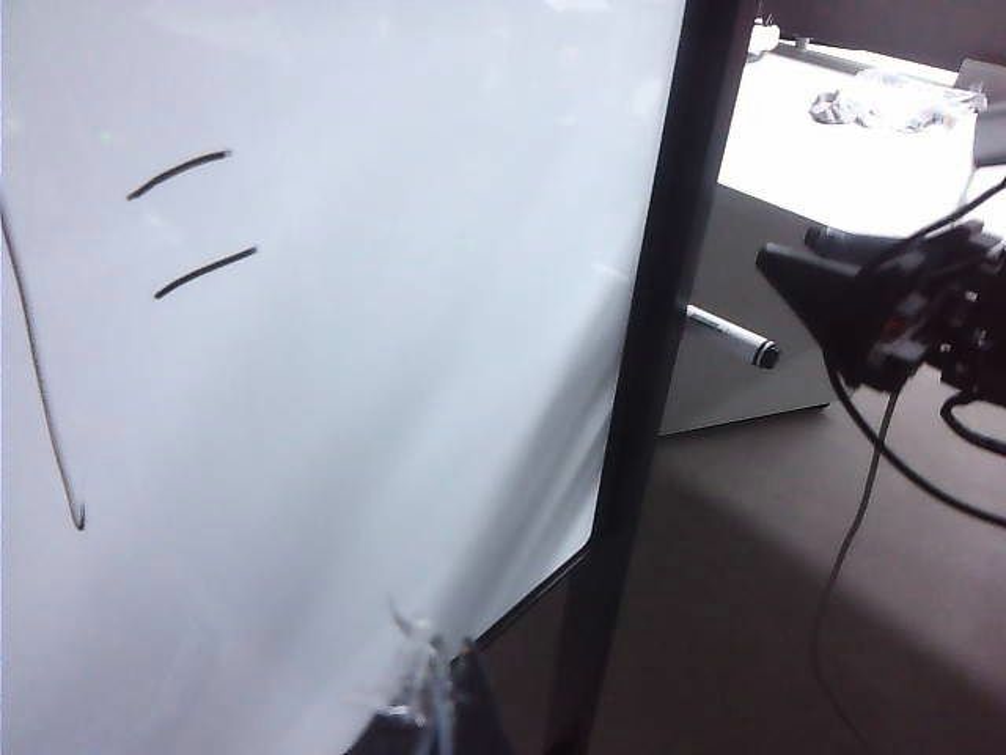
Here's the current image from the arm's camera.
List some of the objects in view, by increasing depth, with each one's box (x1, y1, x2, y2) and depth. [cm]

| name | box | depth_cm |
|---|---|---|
| whiteboard | [3, 0, 684, 755] | 23.2 |
| clear plastic bag | [810, 69, 987, 132] | 108.3 |

